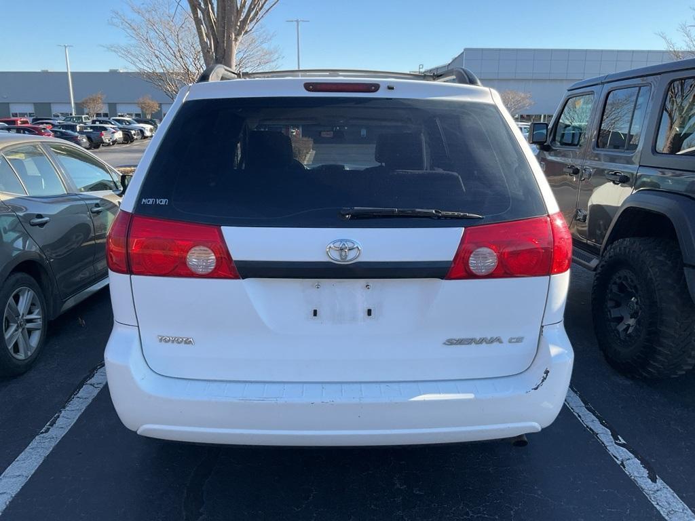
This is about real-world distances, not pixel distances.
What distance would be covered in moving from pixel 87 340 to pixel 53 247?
831mm

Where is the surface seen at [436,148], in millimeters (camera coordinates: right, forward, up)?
(387, 2326, 488)

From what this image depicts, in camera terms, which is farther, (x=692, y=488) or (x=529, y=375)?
(x=692, y=488)

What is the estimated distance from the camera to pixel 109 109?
75.3 meters

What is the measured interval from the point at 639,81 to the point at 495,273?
3.17 m

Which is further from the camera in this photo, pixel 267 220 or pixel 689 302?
pixel 689 302

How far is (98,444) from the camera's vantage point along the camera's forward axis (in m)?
2.98

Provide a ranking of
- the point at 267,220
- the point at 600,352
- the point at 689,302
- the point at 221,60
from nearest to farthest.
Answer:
the point at 267,220, the point at 689,302, the point at 600,352, the point at 221,60

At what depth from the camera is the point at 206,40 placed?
10.7 meters

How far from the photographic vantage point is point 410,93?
2270mm

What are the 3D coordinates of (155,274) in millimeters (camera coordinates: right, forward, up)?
(-762, 2107, -55)

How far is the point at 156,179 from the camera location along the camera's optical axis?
2164 millimetres

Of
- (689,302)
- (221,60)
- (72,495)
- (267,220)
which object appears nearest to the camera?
(267,220)

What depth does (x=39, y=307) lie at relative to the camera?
4027mm

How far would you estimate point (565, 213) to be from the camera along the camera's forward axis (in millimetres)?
5441

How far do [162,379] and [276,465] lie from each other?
0.96 metres

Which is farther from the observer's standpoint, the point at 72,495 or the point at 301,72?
the point at 301,72

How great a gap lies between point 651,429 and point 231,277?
8.98ft

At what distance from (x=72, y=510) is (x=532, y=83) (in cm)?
7128

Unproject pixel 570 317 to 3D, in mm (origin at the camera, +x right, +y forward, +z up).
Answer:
(2114, 5043, -537)

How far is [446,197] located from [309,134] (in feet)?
2.49

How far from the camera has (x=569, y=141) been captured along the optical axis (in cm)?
554

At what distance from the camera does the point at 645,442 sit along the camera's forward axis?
3.08 meters
